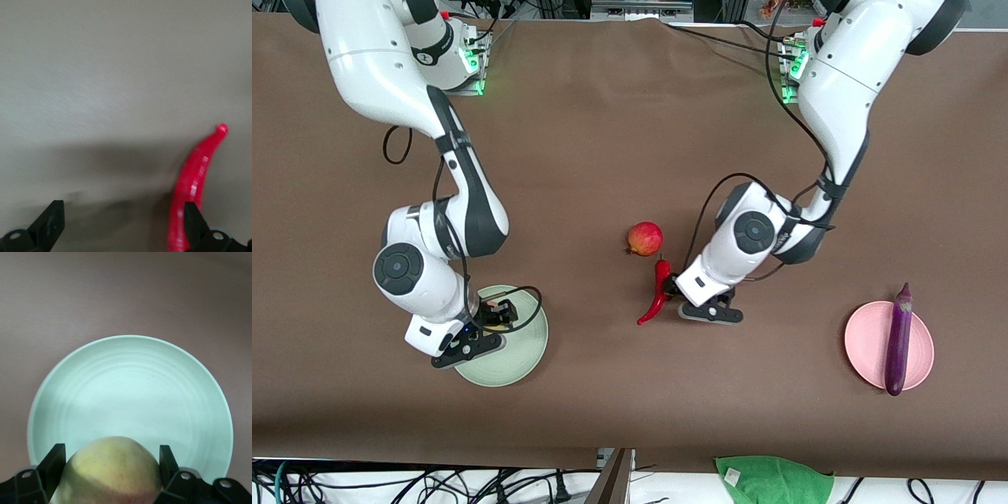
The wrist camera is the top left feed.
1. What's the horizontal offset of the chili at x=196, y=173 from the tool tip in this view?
Roughly 6.1 cm right for the chili at x=196, y=173.
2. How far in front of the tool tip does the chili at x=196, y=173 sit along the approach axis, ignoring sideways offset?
1.4 cm more.
